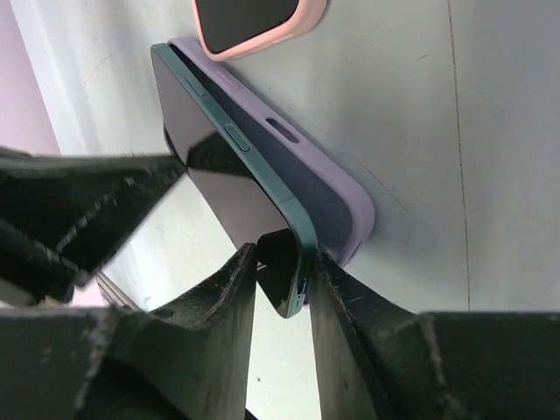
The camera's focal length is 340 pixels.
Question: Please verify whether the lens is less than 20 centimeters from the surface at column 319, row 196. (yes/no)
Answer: Yes.

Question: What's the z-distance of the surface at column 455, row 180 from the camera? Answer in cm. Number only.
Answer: 10.5

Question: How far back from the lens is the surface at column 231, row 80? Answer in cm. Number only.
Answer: 16.2

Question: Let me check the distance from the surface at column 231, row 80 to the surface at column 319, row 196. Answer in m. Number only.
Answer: 0.073

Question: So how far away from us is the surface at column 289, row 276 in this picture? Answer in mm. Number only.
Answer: 130

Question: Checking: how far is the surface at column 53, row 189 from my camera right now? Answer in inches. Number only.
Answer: 6.8

